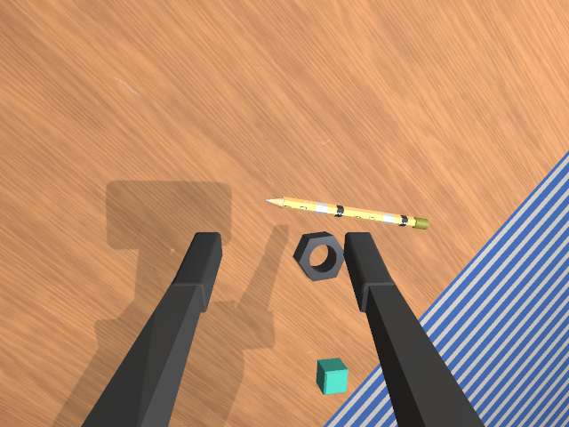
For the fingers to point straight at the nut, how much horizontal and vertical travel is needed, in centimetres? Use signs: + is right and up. 3.5, -8.2
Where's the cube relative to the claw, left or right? right
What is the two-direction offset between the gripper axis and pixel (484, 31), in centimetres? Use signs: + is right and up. 16.3, 7.6
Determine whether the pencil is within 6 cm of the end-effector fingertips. No
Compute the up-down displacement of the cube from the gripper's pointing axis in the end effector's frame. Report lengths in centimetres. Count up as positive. -16.2
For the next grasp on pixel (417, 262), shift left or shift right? right
